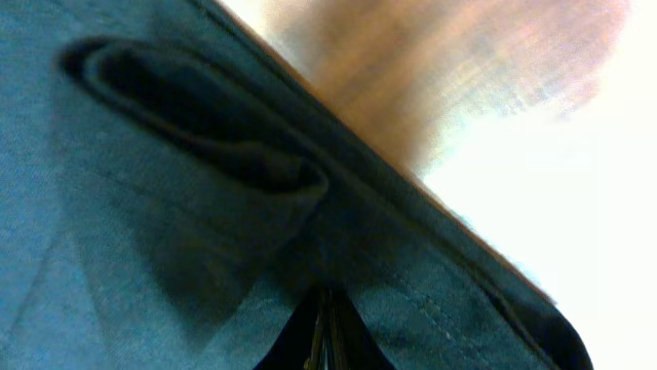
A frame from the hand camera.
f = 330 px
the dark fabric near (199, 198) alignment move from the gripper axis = 0.033 m left / 0.031 m up.
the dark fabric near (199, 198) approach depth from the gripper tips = 0.006 m.
